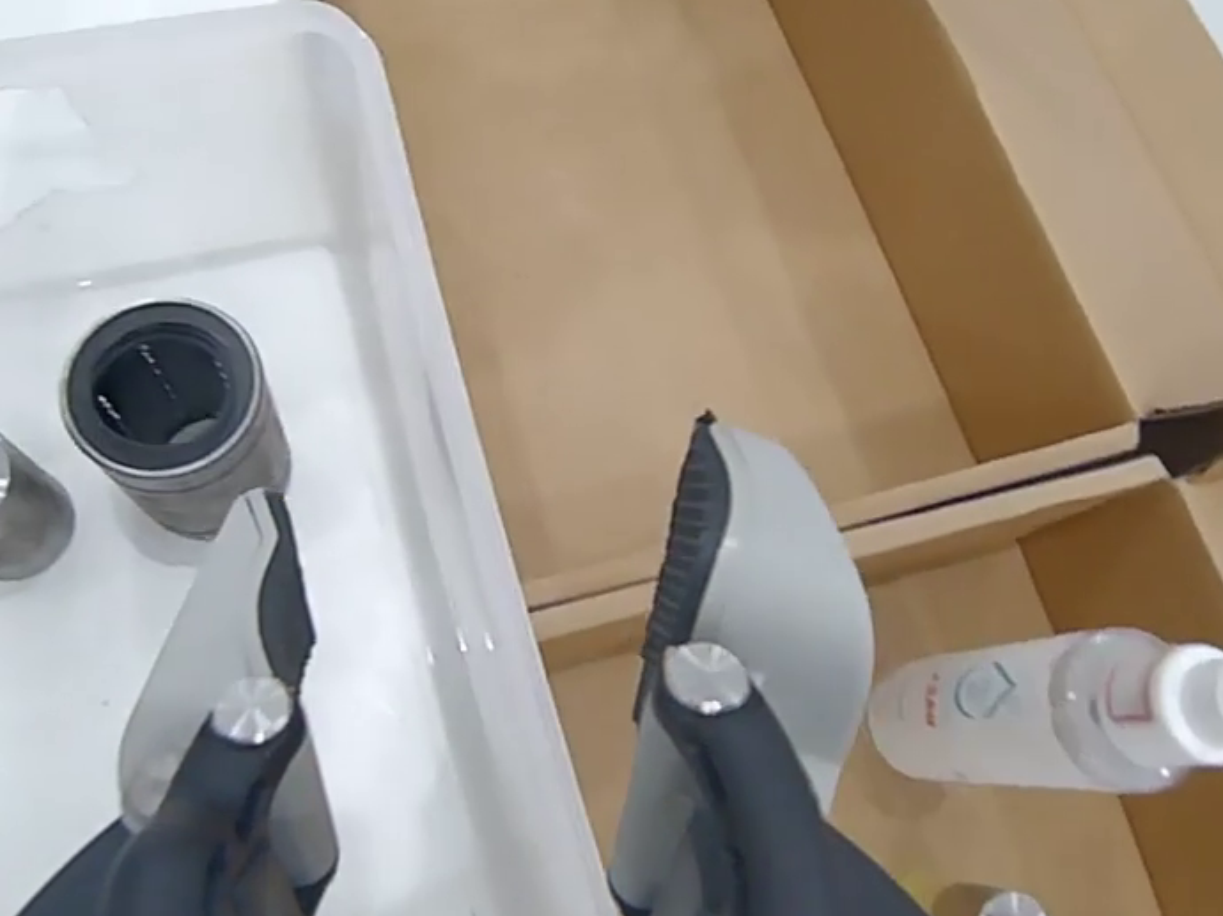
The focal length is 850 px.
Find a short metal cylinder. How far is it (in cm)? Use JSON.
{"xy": [171, 408], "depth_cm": 25.9}
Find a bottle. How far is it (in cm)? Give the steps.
Location: (1124, 713)
Endpoints: (1110, 629), (1110, 791)
Size in pixels = 791 - 629 = 162 px
True size ~ 3.9 cm
Distance = focal length * true size / size in pixels = 850 * 3.9 / 162 = 20.5 cm
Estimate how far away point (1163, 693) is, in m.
0.179
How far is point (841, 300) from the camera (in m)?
0.334
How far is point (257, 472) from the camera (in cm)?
24.9
